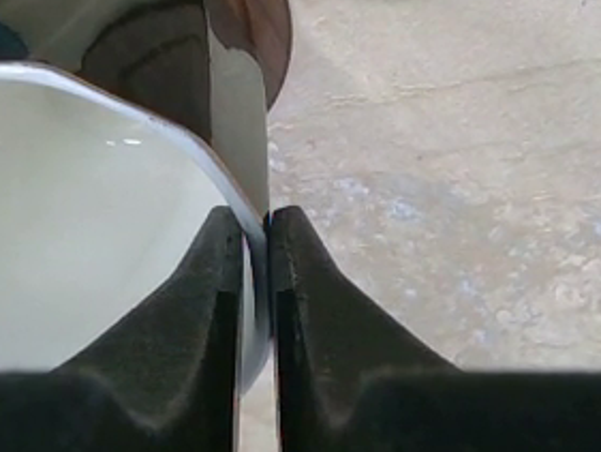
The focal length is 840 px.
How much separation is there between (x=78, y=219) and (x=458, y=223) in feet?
0.44

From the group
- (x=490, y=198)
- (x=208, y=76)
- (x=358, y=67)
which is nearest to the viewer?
(x=208, y=76)

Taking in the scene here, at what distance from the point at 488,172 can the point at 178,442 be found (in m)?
0.23

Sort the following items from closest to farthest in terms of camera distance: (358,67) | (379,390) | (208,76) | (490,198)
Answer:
(379,390) → (208,76) → (358,67) → (490,198)

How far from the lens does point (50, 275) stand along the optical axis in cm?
18.0

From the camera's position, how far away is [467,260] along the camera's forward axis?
28.5 cm

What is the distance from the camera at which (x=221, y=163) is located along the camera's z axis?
13.2cm

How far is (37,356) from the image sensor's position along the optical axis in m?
0.17

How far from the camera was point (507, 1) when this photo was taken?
0.770 ft

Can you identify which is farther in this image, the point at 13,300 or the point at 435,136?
the point at 435,136

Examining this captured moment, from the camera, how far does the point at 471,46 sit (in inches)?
9.53

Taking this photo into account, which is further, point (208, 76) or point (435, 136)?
point (435, 136)

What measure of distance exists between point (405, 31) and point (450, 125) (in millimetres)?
34

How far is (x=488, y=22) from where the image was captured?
238 mm

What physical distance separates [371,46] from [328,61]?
0.52 inches

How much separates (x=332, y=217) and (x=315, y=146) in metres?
0.03

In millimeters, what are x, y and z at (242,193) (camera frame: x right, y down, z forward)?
(-9, -5, 134)

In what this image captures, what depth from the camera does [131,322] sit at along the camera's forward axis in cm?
9.4

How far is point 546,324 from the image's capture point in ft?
0.99

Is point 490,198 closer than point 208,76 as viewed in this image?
No

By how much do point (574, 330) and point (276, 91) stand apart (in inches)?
5.54

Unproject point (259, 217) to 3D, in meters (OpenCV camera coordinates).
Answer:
(-0.007, -0.002, 0.137)

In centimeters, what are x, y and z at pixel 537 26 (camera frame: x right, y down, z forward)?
(6.8, -5.7, 23.9)
